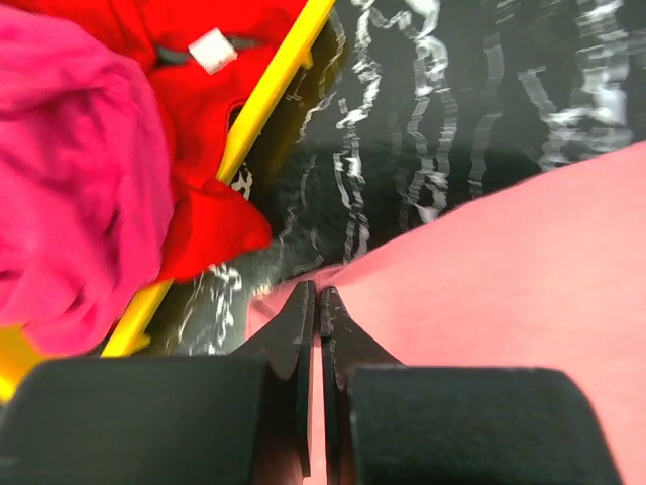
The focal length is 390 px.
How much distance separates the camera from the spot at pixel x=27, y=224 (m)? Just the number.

0.171

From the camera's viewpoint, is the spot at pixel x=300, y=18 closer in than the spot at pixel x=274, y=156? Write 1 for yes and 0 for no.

1

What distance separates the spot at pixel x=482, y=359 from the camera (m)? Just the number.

0.222

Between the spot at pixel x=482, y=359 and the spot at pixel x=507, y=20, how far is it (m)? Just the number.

0.257

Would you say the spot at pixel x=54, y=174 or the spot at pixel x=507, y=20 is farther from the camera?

spot at pixel x=507, y=20

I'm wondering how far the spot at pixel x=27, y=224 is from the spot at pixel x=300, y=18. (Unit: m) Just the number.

0.193

